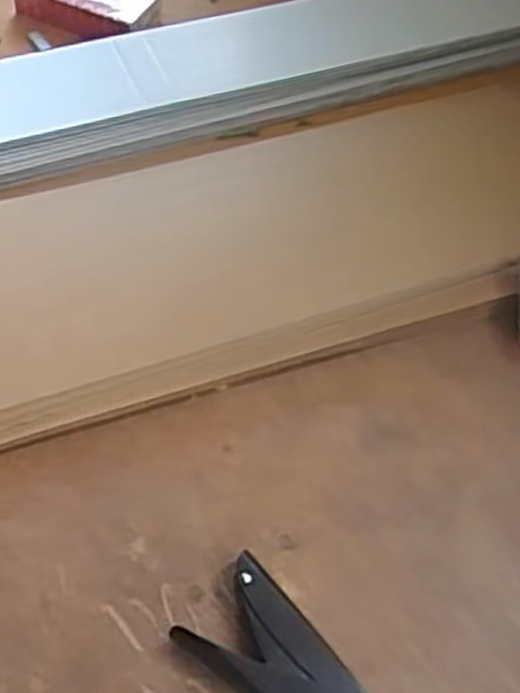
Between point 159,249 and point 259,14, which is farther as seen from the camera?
point 259,14

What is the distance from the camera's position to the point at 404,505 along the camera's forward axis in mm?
631

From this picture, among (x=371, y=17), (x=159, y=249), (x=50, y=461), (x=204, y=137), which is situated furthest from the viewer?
(x=371, y=17)

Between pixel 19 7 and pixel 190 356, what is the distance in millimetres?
502

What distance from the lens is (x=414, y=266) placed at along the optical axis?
72.9 centimetres

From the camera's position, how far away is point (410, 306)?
712 mm

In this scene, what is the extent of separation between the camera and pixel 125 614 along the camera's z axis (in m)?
0.567

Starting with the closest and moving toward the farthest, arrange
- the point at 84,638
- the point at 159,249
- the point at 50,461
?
the point at 84,638, the point at 50,461, the point at 159,249

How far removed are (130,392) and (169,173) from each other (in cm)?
23.4

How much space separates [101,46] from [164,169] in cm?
16.9

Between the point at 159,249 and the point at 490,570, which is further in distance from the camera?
the point at 159,249

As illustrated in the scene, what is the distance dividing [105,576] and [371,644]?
0.601 ft

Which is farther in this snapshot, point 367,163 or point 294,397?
point 367,163

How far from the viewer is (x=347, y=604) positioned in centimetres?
58.6

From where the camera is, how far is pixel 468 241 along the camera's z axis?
2.451ft

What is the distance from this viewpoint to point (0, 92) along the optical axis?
2.698 ft

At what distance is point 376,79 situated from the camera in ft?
2.850

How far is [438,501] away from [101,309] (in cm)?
29.6

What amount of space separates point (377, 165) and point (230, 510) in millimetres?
351

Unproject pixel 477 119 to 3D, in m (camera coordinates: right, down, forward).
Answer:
(0.215, -0.225, 0.840)

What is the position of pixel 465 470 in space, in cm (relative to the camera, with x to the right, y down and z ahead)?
(15.4, 9.3, 64.9)

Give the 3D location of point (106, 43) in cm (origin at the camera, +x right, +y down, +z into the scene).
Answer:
(-15.6, -30.9, 84.3)

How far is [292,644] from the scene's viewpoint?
1.802 ft
